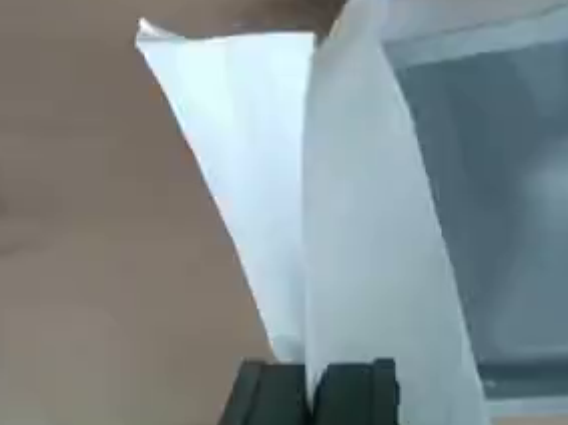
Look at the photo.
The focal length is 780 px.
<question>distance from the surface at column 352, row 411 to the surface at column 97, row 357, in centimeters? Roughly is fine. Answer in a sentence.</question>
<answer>The distance of the surface at column 352, row 411 from the surface at column 97, row 357 is about 42 cm.</answer>
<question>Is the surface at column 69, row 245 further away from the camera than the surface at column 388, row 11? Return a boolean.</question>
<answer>true</answer>
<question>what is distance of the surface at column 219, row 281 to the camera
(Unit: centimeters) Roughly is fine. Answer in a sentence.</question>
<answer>In camera coordinates, the surface at column 219, row 281 has a depth of 45 cm.</answer>
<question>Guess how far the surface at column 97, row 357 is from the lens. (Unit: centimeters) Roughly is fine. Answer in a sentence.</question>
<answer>The estimated depth of the surface at column 97, row 357 from the camera is 53 cm.</answer>
